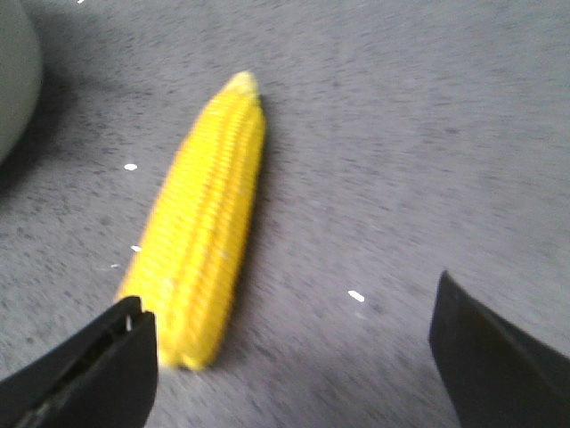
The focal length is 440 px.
Estimate how much forward motion is left before the fingertips come level with the corn at (x=206, y=232). Roughly is fine. Say it as you would aloud.
Answer: Ninety-two millimetres.
Is the corn at (x=206, y=232) leftward or rightward of the gripper?
Answer: Left.
